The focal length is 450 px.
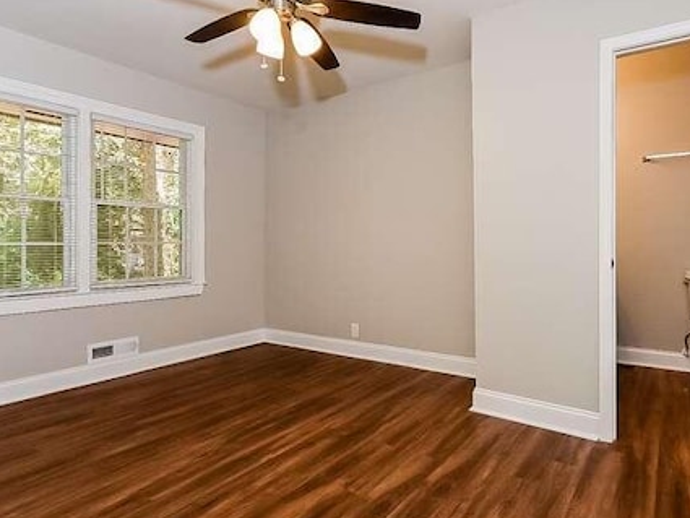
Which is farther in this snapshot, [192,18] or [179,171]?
[179,171]

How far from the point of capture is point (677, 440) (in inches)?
85.1

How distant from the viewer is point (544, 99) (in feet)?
7.88

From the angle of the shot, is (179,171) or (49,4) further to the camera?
(179,171)

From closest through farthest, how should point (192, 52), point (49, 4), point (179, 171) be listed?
point (49, 4) → point (192, 52) → point (179, 171)

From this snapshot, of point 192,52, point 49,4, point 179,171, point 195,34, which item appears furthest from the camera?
point 179,171

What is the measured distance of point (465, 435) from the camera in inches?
95.7

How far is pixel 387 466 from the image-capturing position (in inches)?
85.1

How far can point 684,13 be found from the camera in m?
1.93

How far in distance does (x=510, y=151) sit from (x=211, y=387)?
2.70m

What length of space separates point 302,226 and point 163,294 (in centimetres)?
138

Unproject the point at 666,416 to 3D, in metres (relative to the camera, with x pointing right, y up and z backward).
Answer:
(1.93, -0.95, -2.46)

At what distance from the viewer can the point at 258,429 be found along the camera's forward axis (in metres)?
2.71

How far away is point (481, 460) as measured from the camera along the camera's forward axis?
2.16 meters

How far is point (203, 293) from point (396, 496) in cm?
306

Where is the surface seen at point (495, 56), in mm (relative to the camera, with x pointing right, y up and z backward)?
(940, 1258, -2593)

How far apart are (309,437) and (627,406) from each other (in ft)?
6.49

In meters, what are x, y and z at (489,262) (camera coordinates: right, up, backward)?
(0.91, -0.02, -2.68)

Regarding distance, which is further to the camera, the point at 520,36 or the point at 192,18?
the point at 192,18

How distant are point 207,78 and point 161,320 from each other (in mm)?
2128

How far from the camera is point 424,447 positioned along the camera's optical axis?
91.9 inches

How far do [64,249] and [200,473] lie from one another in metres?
2.31

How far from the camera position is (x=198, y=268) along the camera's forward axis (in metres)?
4.44
